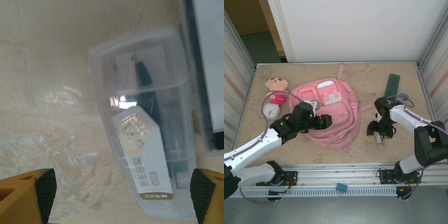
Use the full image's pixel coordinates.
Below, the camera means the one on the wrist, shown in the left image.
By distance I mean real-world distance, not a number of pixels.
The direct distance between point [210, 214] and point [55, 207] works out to 16.3cm.
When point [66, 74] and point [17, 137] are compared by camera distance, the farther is point [17, 137].
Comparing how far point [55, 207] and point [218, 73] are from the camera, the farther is point [55, 207].
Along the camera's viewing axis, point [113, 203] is 16.7cm out.
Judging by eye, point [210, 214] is 7.2cm from the camera.
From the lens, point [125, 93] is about 10.1cm away.
